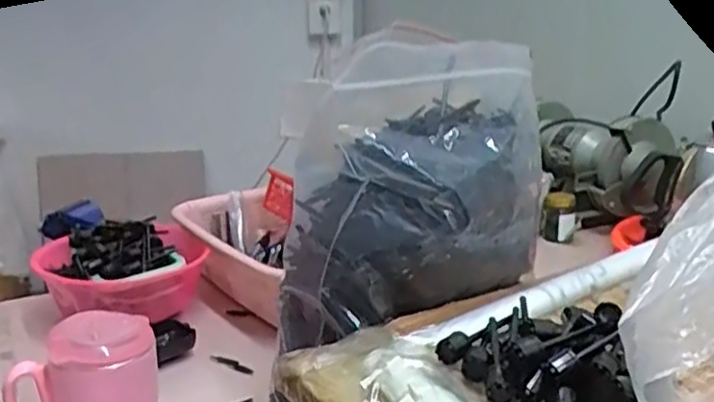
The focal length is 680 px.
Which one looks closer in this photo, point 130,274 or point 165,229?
point 130,274

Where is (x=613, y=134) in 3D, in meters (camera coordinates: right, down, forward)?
(0.379, -0.099, 1.001)

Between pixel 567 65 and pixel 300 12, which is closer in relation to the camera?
pixel 567 65

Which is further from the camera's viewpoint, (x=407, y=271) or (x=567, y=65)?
(x=567, y=65)

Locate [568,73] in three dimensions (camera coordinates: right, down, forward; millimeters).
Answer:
(385, -232, 1235)

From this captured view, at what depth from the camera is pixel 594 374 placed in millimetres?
332

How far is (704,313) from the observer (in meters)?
0.29

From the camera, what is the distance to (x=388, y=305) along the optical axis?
48.1cm

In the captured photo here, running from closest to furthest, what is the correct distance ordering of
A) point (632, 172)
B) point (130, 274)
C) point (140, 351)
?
point (140, 351), point (130, 274), point (632, 172)

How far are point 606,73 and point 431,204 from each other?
91.1 cm

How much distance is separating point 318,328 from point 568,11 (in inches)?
34.97

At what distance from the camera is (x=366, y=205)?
488mm

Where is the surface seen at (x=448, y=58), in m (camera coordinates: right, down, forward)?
(0.076, -0.118, 0.559)

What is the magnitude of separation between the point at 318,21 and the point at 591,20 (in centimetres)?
87.7

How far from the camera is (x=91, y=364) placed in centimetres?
50.6

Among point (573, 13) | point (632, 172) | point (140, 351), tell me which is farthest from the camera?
point (573, 13)

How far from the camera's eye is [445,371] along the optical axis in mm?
365

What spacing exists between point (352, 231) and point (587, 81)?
90.5 cm

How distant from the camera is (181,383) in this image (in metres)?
0.66

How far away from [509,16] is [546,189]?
330 mm

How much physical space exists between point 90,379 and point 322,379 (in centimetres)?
22.7

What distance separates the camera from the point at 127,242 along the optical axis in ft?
2.45

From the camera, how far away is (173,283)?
72.1cm
